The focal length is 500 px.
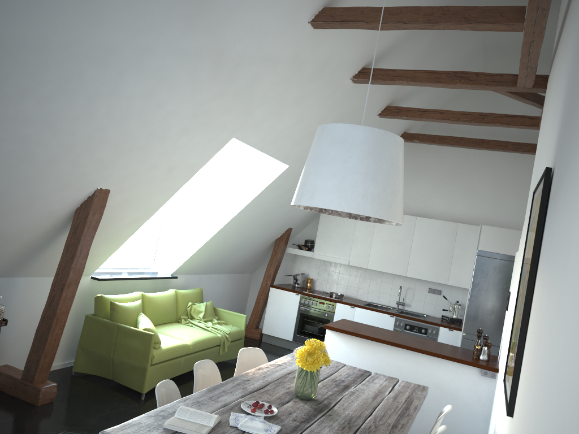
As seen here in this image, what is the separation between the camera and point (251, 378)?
3.33 m

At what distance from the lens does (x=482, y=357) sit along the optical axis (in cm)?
476

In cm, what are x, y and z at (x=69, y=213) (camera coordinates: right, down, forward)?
(-184, -3, 421)

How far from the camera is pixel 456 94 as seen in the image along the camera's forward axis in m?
7.79

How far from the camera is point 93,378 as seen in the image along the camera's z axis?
5.01 meters

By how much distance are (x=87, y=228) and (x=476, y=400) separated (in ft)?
12.4

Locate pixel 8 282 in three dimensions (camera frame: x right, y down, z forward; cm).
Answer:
(-248, 58, 442)

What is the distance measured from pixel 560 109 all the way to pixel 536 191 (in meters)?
0.48

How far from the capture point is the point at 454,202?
25.4 feet

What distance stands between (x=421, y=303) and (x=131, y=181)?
5102 millimetres

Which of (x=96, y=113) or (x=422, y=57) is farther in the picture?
(x=422, y=57)

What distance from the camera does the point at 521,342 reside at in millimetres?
2337

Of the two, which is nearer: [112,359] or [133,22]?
[133,22]

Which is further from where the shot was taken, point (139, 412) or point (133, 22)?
point (139, 412)

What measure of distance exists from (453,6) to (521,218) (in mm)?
4599

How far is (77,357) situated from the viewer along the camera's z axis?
5.03 m

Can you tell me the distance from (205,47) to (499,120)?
3884 millimetres

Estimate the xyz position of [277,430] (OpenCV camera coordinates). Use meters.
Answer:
(-0.06, 1.08, 2.52)

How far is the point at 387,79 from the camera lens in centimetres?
513

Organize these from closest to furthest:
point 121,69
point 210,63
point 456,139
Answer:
point 121,69 → point 210,63 → point 456,139

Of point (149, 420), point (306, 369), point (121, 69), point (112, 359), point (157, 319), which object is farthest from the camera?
point (157, 319)

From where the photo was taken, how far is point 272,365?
148 inches

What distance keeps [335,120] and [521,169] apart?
3.32 m
